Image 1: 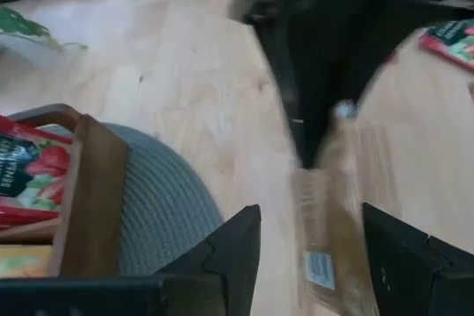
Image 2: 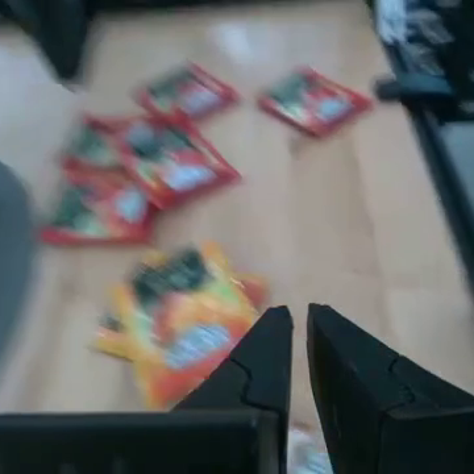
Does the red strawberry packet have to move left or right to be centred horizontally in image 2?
Right.

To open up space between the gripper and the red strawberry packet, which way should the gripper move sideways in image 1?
Right.

